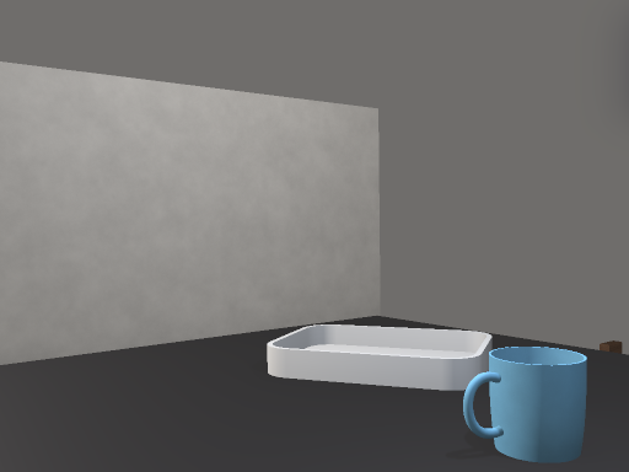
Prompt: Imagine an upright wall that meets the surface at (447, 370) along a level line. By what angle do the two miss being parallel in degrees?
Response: 0°

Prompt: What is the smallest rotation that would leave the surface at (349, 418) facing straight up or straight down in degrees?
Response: 0°

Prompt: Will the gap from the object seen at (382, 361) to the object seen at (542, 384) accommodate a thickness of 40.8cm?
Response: no

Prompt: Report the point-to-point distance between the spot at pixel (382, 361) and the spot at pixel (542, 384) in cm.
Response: 34.8cm

